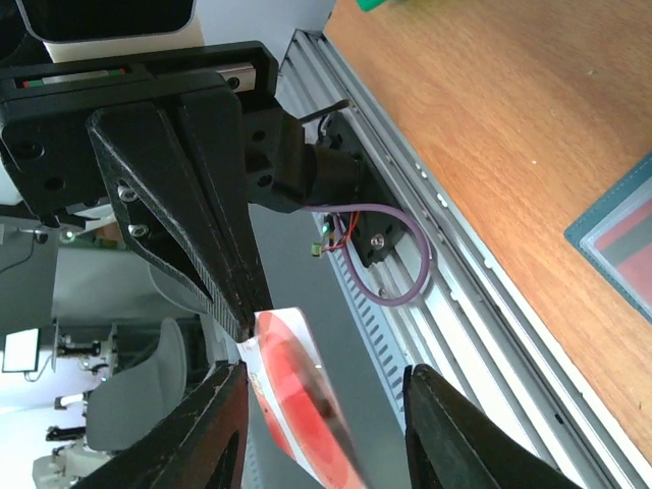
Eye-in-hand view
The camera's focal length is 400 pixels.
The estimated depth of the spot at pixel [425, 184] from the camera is 36cm.
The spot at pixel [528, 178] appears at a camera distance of 28cm.
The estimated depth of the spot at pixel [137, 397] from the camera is 139cm.
